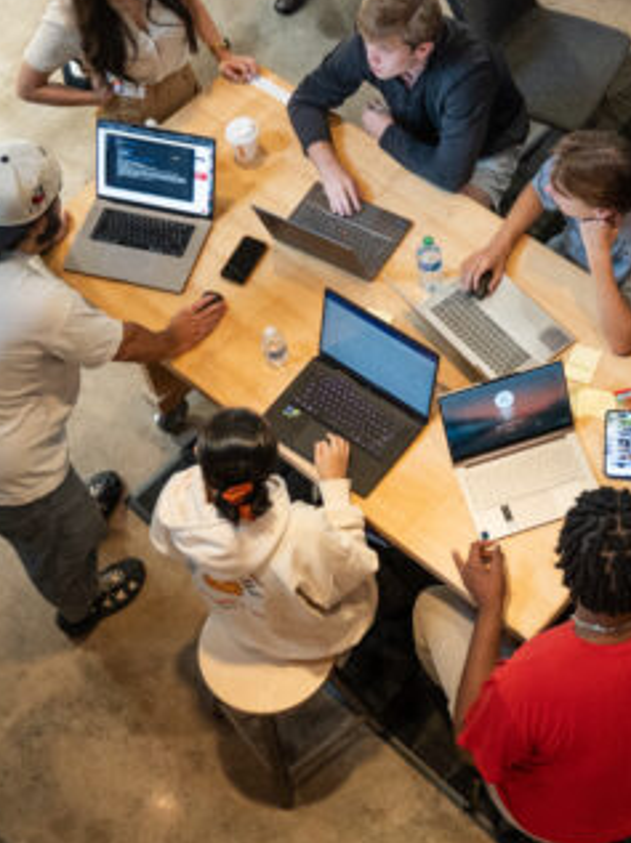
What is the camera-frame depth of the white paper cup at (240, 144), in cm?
366.6
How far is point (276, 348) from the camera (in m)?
3.301
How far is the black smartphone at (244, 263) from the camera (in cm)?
347.5
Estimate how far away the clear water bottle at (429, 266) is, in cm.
344.7
